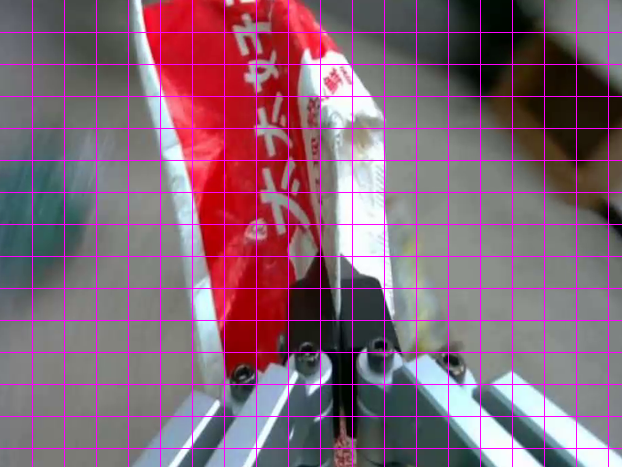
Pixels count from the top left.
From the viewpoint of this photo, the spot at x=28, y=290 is 8.6 in away.
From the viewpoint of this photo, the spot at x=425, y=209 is 22.6 in away.
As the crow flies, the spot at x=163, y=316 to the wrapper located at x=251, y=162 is 5.9 in.
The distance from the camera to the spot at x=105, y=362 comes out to 8.6 in.
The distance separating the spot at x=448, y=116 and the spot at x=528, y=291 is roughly 19.0 in.
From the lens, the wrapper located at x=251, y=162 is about 6.1 in away.
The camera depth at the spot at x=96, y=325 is 9.0 in.
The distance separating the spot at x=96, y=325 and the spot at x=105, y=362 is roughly 0.9 in.
